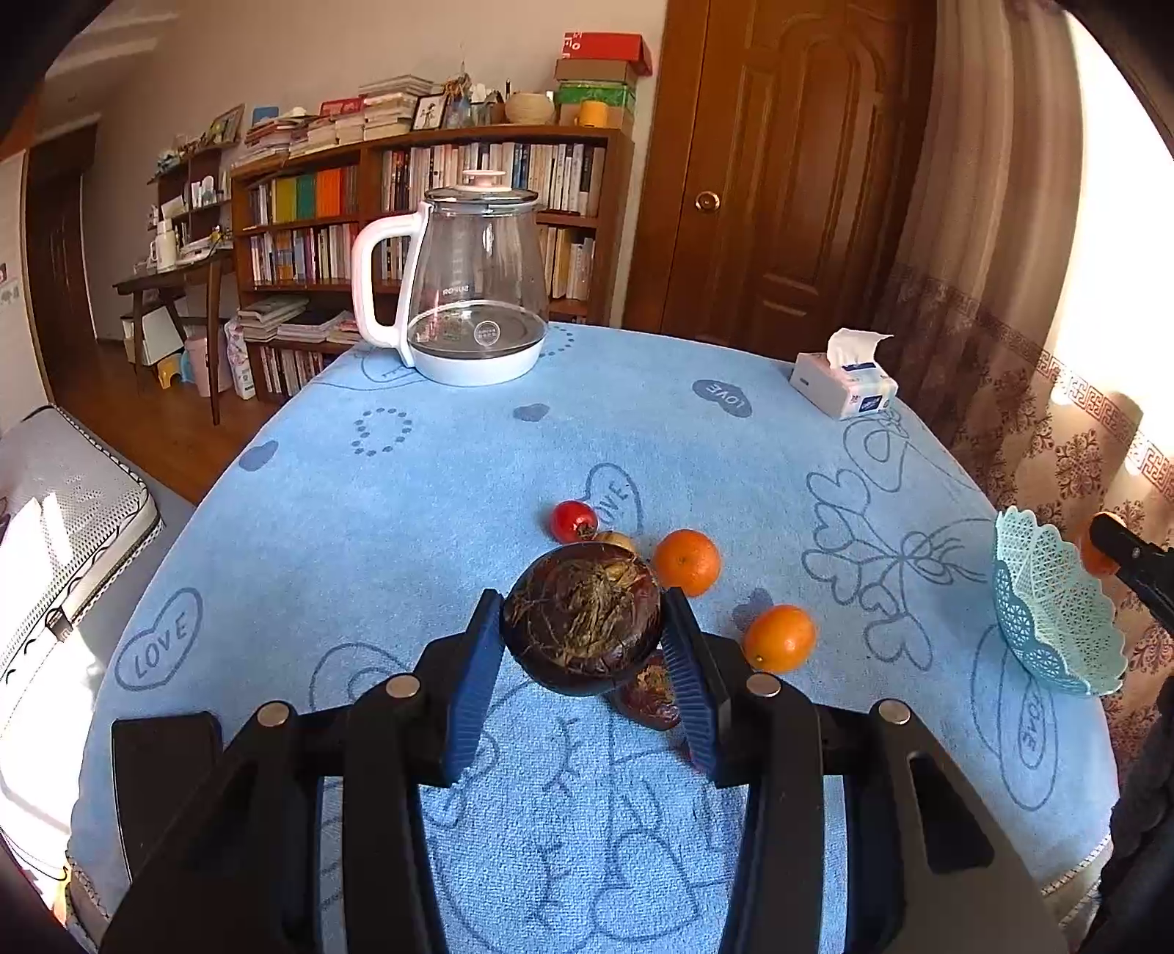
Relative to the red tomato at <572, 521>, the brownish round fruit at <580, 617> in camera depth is closer.
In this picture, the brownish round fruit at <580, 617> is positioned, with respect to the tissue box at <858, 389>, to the left.
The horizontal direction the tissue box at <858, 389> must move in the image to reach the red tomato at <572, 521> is left.
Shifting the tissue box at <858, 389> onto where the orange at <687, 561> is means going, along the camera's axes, 26.3 cm left, 15.4 cm down and 20.3 cm back.
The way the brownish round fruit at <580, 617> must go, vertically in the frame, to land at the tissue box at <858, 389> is up.
